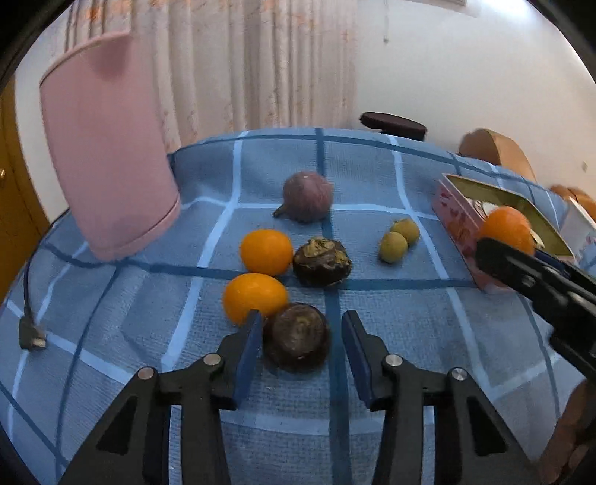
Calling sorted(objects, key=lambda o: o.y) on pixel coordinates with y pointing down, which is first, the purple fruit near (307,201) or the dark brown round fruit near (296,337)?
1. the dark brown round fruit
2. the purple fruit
2.
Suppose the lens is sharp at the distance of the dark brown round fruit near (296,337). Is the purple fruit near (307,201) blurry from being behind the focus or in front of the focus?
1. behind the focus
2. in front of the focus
1.
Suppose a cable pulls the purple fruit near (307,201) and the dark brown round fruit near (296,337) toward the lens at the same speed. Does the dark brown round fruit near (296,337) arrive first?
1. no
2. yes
2.
